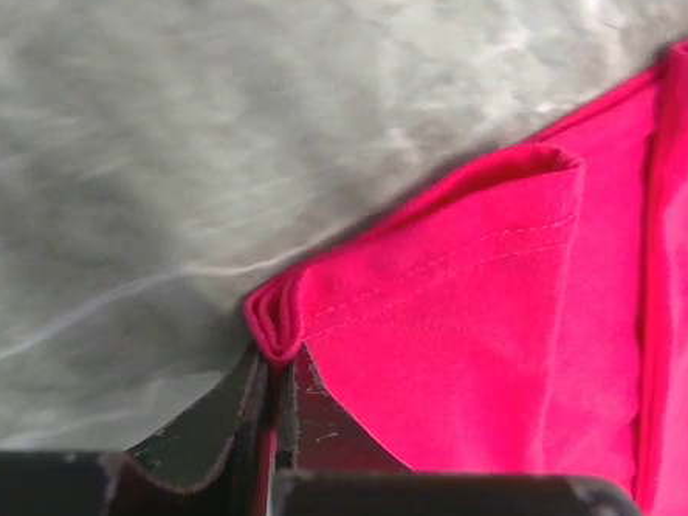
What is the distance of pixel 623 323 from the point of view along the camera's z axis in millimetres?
238

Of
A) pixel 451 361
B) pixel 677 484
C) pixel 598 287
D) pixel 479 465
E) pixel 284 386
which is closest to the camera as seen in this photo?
pixel 284 386

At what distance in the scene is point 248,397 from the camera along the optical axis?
102 millimetres

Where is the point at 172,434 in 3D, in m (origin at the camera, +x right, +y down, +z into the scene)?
(-0.025, 0.025, 0.084)

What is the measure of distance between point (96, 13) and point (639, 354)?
9.21 inches

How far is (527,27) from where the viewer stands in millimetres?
161

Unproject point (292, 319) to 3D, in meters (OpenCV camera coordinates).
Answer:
(-0.013, 0.015, 0.145)

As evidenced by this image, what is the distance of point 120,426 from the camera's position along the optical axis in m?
0.137

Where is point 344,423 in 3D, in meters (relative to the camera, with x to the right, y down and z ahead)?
(0.000, 0.025, 0.091)

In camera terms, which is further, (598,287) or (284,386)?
(598,287)

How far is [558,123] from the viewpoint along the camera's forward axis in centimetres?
18.1

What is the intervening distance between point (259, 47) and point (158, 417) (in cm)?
8.7

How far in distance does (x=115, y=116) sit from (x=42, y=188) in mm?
19

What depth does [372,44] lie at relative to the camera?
0.138m

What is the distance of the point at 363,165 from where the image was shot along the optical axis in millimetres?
148

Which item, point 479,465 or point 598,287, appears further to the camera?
point 598,287

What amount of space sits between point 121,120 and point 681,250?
20.9 centimetres

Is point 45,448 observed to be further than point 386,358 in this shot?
No

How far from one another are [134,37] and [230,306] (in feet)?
0.203

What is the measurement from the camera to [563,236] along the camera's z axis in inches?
7.04

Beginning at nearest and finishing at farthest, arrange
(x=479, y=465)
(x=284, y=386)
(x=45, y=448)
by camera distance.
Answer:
(x=284, y=386) → (x=45, y=448) → (x=479, y=465)

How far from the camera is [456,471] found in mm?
33
